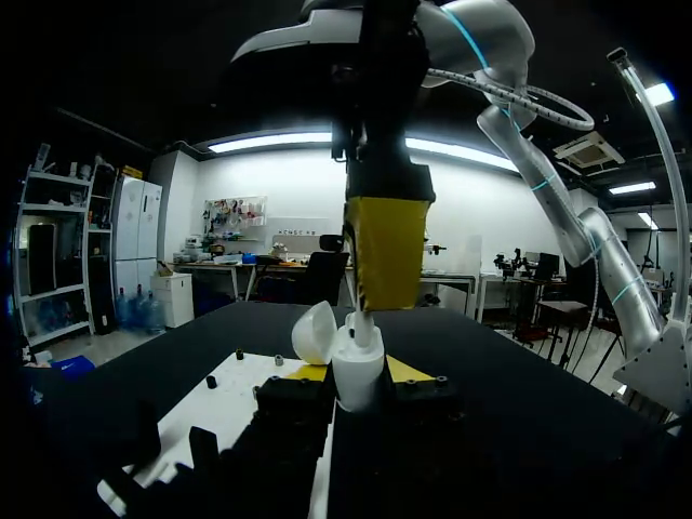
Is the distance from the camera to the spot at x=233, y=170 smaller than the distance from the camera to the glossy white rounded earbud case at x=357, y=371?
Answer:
No.
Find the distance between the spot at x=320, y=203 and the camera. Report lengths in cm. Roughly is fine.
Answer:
303 cm.
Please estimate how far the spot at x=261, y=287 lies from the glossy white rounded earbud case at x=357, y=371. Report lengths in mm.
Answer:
2716 mm.
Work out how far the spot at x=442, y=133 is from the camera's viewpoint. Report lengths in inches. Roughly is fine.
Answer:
102 in.
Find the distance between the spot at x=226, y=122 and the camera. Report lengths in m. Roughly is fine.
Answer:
2.44 m.
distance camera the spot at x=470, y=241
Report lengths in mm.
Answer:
2818 mm.
